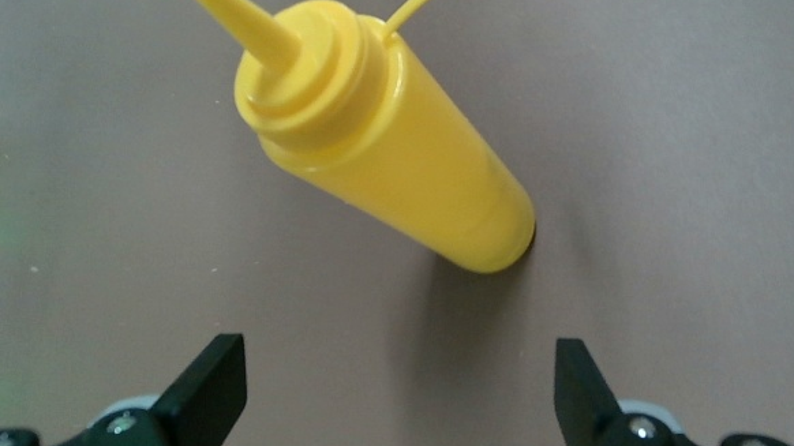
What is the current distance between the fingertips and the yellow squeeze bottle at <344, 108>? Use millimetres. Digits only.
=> 84
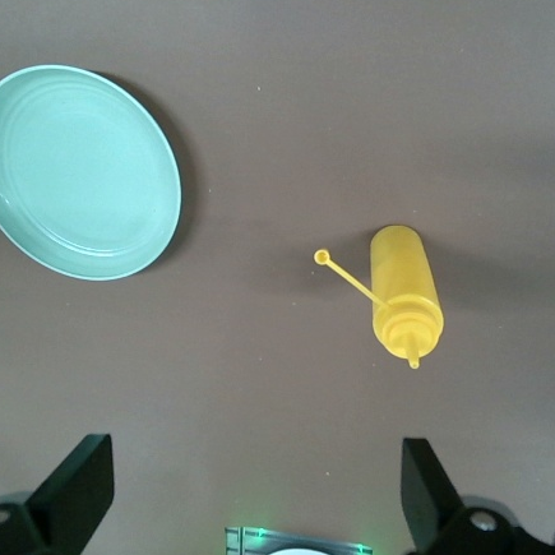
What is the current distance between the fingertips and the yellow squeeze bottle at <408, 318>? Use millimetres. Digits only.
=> 183
